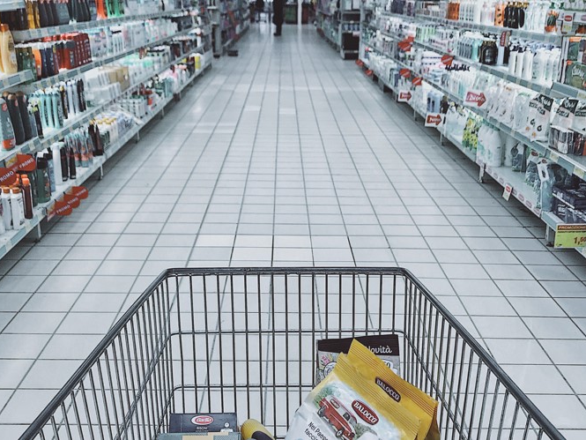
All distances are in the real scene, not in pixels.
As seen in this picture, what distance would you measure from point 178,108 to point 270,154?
11.1ft

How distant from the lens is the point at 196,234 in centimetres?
481

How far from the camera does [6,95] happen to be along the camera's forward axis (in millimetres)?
4515

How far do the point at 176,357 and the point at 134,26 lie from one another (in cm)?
615

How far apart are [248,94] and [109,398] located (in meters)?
9.30

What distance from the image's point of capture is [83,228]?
16.2 feet

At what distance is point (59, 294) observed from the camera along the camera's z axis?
3.82m

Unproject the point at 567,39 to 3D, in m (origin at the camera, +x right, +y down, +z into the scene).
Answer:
(1.93, -1.27, 4.47)

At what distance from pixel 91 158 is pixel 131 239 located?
5.04 ft

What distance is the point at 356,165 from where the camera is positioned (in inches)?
270

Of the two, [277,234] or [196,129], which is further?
[196,129]

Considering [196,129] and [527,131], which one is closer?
[527,131]

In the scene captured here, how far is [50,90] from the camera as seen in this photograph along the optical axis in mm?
5479

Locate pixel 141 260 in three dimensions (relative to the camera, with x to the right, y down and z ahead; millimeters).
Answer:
(-1033, 276, 4330)

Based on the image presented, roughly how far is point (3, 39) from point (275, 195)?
2551 millimetres

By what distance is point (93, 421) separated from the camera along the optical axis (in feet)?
8.79

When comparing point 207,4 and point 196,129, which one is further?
point 207,4

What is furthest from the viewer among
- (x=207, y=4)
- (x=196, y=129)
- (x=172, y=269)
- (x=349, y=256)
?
(x=207, y=4)

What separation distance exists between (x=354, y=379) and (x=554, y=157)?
354cm

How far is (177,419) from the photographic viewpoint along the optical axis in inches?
69.6

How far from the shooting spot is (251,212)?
5329mm

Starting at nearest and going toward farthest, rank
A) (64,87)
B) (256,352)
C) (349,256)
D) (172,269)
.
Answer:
(172,269)
(256,352)
(349,256)
(64,87)

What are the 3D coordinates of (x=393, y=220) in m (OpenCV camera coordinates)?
(0.81, 0.01, 5.14)
